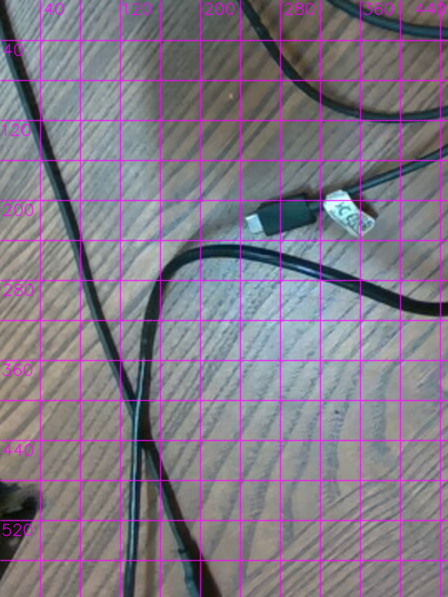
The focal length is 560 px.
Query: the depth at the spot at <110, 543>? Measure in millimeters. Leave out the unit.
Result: 291
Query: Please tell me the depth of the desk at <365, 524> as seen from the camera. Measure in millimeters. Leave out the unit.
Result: 258
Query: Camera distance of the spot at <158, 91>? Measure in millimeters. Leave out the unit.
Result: 214
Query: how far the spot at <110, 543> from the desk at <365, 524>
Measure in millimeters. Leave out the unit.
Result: 124
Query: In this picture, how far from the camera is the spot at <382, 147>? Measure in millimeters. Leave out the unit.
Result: 205
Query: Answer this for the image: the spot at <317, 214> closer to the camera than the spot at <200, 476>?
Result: Yes.
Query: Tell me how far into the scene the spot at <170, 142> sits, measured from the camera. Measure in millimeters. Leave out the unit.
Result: 220
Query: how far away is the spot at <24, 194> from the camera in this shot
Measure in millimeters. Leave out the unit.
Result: 240
